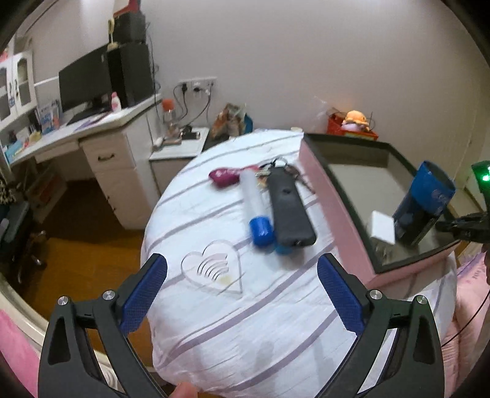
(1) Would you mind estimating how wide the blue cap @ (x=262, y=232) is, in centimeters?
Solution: 2.5 centimeters
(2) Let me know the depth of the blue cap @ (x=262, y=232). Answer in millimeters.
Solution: The camera is 207 millimeters from the blue cap @ (x=262, y=232).
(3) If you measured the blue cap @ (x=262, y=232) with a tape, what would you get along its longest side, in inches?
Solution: It's 1.4 inches long.
